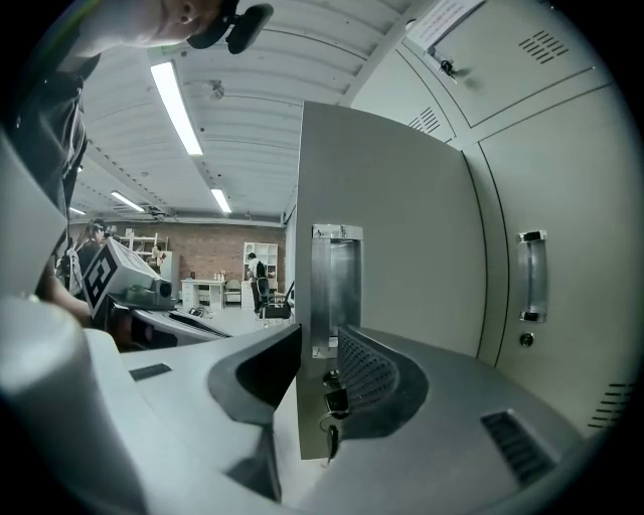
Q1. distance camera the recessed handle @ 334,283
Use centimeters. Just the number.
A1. 11.7

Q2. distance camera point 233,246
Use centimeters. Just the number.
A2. 417.8

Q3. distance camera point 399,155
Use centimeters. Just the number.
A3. 13.2

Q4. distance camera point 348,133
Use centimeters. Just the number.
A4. 13.0

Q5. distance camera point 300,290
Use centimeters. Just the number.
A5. 11.4

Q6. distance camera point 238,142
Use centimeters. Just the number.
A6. 172.0

